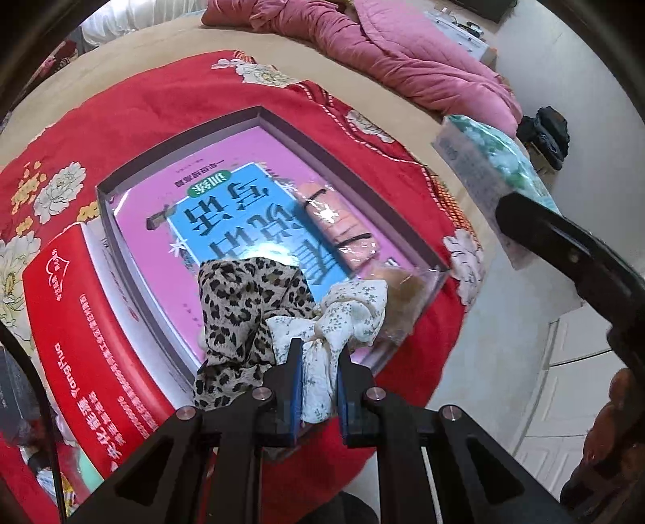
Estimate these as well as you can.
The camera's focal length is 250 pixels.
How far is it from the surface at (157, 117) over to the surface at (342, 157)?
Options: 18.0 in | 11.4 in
11.4 in
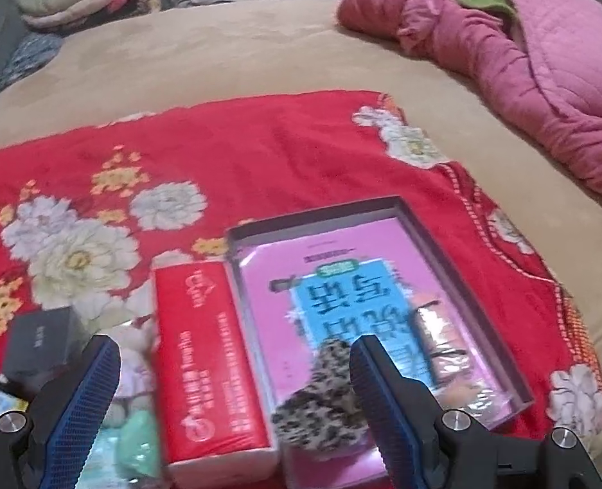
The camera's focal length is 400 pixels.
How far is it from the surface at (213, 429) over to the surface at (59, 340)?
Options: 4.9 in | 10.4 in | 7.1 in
7.1 in
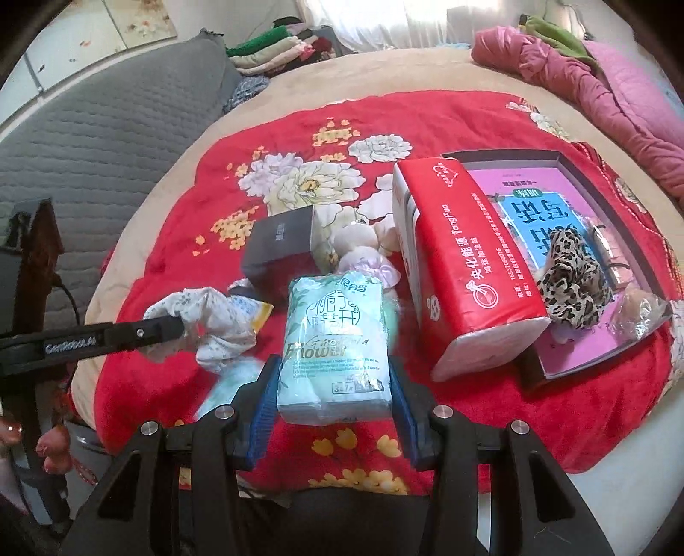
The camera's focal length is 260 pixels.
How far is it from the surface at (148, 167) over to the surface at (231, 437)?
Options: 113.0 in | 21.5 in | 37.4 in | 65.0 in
37.4 in
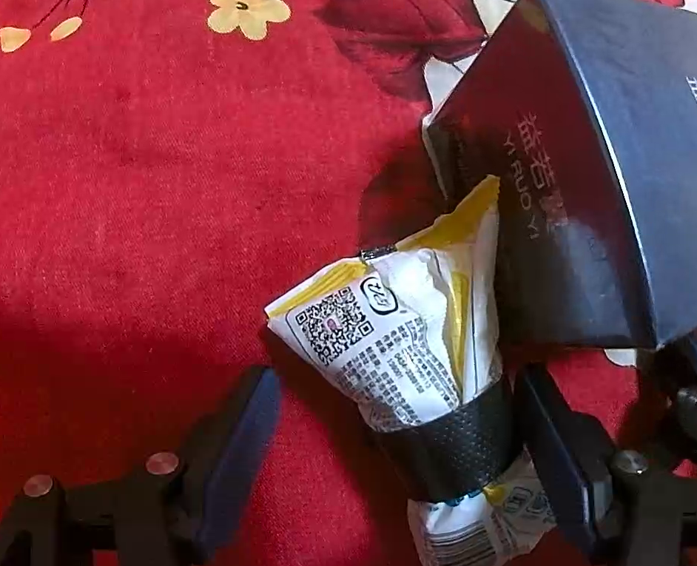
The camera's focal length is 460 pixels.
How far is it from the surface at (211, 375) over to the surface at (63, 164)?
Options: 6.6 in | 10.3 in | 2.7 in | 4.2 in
2.7 in
